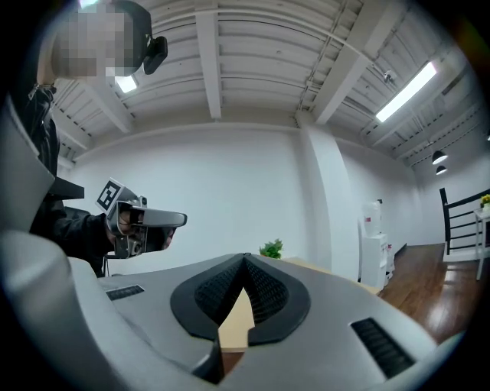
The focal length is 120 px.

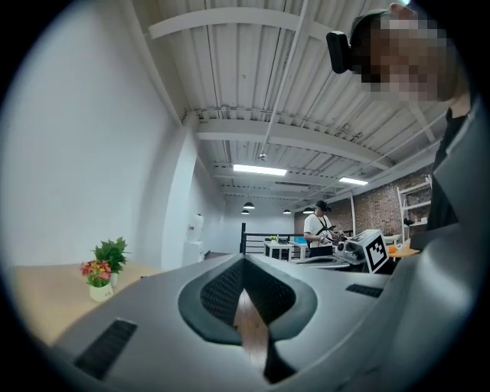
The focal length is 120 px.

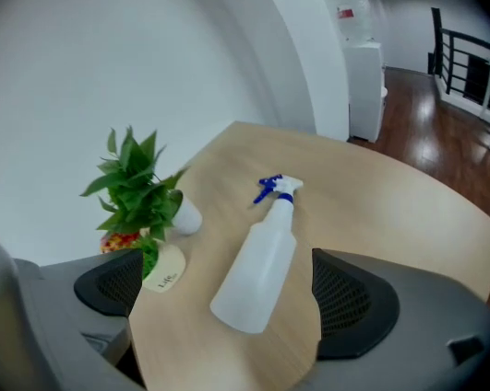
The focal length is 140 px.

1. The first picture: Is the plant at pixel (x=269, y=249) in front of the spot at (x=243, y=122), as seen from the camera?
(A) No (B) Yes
B
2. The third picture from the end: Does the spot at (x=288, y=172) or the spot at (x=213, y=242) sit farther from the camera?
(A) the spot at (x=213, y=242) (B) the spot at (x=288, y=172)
B
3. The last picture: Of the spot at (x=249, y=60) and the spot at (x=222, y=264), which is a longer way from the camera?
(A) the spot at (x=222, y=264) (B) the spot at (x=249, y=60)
B
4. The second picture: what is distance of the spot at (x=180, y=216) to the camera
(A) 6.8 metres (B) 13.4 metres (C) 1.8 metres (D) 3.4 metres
C
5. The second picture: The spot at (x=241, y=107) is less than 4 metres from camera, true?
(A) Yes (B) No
A
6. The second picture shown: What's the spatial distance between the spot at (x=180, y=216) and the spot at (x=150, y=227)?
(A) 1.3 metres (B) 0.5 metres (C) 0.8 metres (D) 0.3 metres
B
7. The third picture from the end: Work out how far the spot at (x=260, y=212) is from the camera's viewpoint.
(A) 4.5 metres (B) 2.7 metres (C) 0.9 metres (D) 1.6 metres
D
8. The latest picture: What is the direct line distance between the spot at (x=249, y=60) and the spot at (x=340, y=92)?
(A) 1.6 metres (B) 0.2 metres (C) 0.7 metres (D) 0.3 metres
C
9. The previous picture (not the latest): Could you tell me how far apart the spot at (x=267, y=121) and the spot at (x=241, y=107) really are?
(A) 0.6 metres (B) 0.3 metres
A
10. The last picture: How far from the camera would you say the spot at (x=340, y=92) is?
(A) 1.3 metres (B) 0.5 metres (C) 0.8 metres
C
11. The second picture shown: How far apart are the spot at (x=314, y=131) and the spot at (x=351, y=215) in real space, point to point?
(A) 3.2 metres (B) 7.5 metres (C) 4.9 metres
C
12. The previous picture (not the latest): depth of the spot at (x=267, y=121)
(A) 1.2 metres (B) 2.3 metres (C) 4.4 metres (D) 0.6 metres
B
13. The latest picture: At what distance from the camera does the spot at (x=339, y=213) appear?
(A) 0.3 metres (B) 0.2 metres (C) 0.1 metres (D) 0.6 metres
A
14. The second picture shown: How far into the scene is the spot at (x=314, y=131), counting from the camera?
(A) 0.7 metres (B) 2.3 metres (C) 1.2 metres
B
